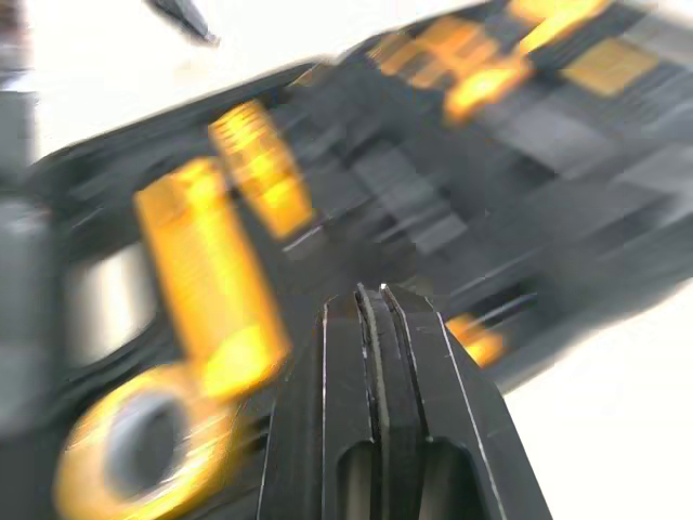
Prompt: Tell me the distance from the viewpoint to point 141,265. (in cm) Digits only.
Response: 20.1

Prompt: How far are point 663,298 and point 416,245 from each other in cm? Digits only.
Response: 8.7

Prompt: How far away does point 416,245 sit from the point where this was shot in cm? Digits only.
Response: 17.7

